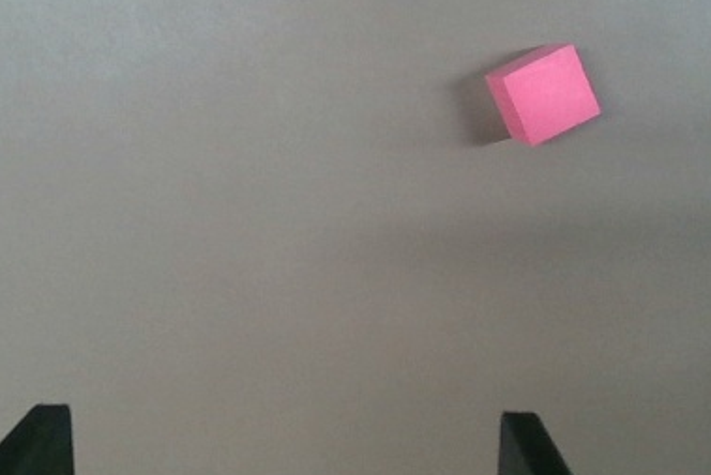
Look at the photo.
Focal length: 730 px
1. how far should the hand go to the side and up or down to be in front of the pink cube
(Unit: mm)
173 mm to the right, 90 mm up
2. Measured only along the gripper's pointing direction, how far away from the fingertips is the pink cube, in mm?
402 mm
